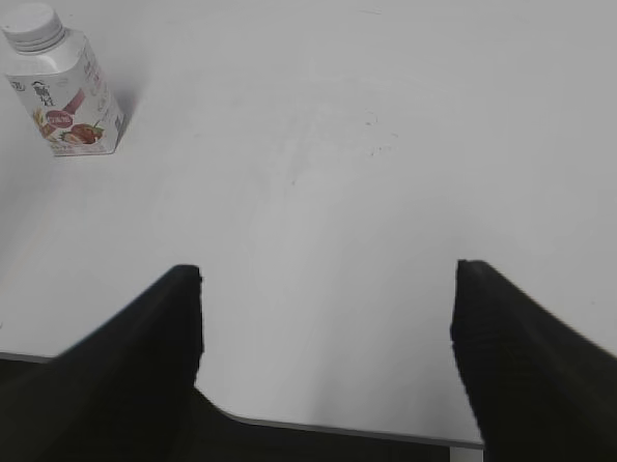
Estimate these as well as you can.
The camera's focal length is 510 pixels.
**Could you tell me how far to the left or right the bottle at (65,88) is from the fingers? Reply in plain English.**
Centering the tool tip on the bottle at (65,88) calls for a sideways translation of 18.9 cm left.

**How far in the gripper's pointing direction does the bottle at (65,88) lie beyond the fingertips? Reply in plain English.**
The gripper's remaining advance to be level with the bottle at (65,88) is 28.2 cm.

